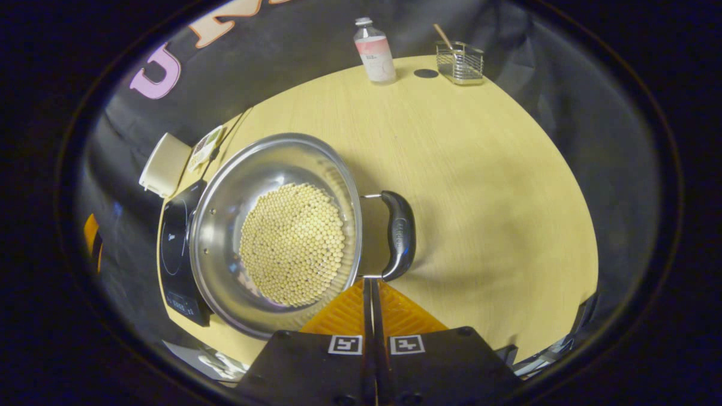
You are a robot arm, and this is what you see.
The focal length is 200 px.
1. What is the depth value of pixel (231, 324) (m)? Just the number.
0.16
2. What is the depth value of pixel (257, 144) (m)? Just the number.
0.23
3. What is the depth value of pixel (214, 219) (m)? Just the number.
0.25
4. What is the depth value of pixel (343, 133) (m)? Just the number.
0.29
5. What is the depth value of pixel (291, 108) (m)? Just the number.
0.38
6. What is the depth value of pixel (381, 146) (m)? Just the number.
0.26
